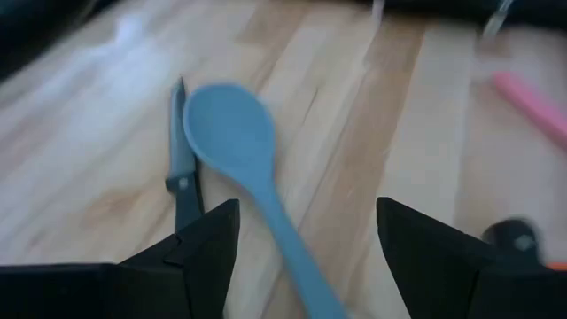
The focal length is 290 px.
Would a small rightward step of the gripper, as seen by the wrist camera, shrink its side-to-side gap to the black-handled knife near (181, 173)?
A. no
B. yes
A

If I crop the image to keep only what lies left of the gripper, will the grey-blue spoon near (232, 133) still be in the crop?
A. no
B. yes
B

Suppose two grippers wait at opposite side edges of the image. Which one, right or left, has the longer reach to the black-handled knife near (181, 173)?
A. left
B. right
B

